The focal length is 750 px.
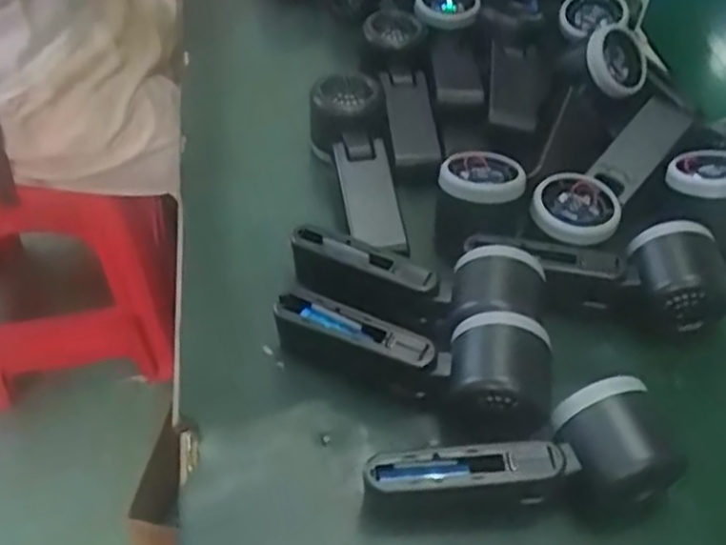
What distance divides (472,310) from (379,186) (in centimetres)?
14.2

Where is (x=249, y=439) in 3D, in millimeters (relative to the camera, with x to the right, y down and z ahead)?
(-67, 98, 436)

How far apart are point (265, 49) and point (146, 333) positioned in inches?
23.05

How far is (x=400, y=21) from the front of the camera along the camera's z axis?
0.652 metres

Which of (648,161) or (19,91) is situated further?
(19,91)

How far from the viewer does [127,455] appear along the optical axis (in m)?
1.196

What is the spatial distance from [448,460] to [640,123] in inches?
12.28

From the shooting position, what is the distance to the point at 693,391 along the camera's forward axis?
0.455m

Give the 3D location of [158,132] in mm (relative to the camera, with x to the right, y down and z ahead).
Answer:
(-261, -178, 953)

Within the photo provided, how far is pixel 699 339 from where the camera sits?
1.574ft

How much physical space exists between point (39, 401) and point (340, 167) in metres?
0.877

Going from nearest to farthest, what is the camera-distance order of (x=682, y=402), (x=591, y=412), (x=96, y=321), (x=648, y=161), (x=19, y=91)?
(x=591, y=412)
(x=682, y=402)
(x=648, y=161)
(x=19, y=91)
(x=96, y=321)

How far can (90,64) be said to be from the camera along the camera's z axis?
2.926 feet

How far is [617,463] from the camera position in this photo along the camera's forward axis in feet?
1.257

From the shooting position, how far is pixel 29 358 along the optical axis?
1176 millimetres

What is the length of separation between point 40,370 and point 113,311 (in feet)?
0.567

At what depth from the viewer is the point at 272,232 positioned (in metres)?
0.546

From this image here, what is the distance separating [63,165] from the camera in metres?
0.925

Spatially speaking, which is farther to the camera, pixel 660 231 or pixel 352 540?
pixel 660 231

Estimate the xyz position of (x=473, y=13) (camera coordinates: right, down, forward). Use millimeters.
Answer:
(100, -233, 673)

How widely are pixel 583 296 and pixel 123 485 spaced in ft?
3.058

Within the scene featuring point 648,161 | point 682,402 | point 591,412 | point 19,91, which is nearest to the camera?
point 591,412

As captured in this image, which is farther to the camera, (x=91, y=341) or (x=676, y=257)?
(x=91, y=341)
